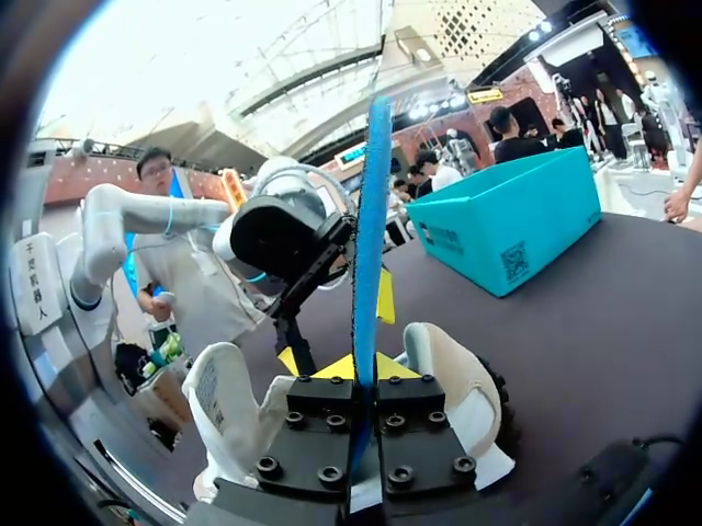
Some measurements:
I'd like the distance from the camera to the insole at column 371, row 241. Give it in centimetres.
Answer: 6.7
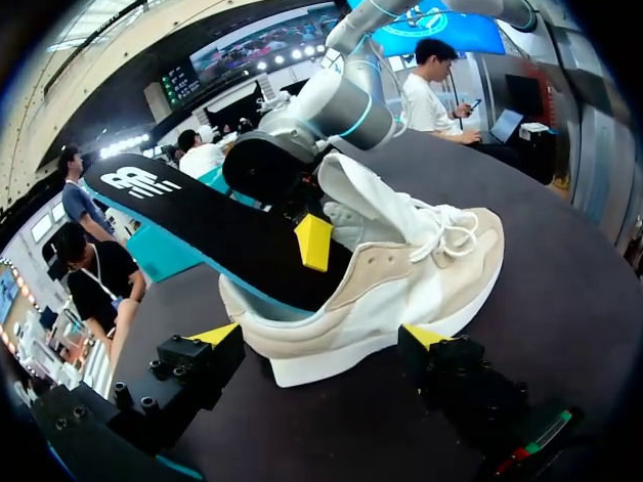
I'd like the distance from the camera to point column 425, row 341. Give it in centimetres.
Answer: 7.8
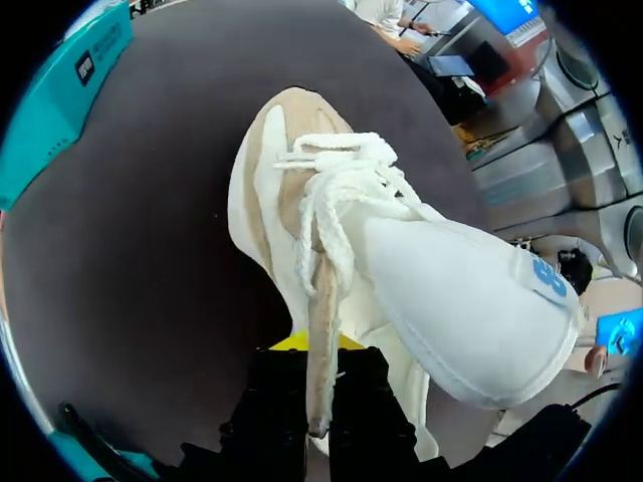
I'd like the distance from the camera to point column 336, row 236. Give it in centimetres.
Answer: 7.9
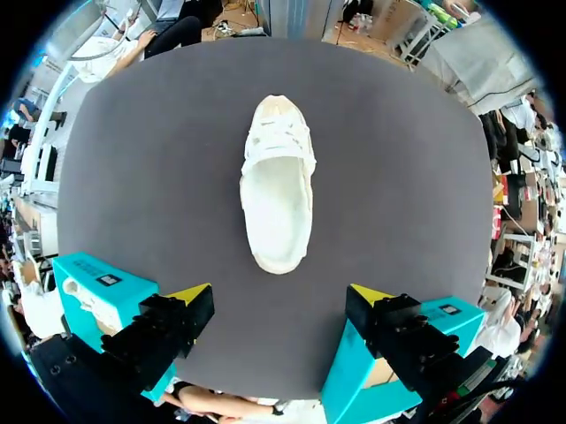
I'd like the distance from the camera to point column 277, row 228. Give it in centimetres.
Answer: 24.1
